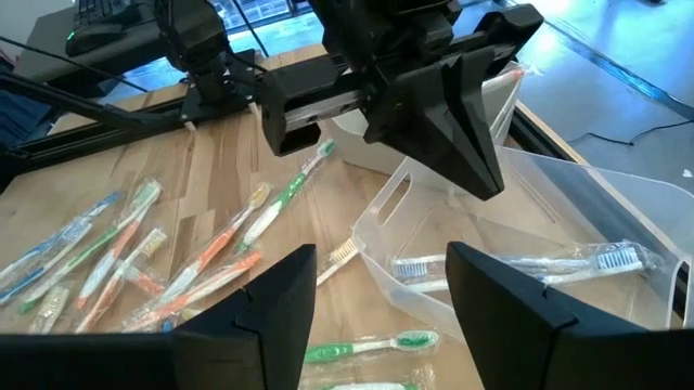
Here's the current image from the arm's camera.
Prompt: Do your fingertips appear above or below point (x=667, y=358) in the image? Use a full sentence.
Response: The fingertips appear above point (x=667, y=358) in the image.

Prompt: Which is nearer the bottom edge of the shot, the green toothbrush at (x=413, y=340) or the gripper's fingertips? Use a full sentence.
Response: The green toothbrush at (x=413, y=340) is closer to the bottom edge than the gripper's fingertips.

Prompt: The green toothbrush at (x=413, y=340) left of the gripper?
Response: No

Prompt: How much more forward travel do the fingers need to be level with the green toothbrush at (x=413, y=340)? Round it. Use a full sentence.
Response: For the fingertips to be even with the green toothbrush at (x=413, y=340), the arm must advance 0.11 metres.

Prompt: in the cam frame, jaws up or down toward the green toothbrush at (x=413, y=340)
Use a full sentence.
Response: To face the green toothbrush at (x=413, y=340) head-on, the arm should shift in its camera frame down.

